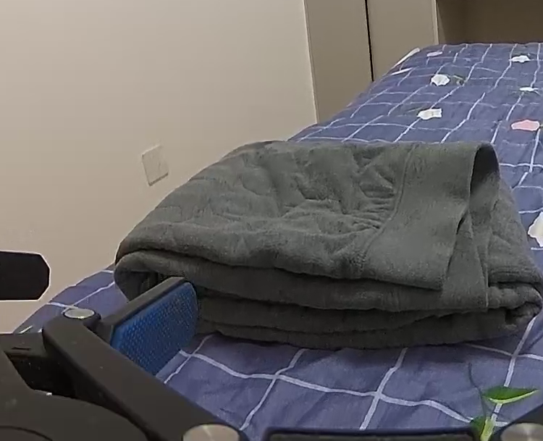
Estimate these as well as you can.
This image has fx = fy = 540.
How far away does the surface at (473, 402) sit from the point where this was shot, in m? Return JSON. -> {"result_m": 0.281}
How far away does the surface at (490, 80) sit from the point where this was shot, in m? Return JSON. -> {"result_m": 0.971}
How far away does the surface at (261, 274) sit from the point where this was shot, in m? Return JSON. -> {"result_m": 0.333}
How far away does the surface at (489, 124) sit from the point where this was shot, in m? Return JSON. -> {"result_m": 0.733}
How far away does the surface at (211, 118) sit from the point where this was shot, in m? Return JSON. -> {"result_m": 1.712}
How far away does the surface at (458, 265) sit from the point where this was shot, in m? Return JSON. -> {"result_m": 0.303}
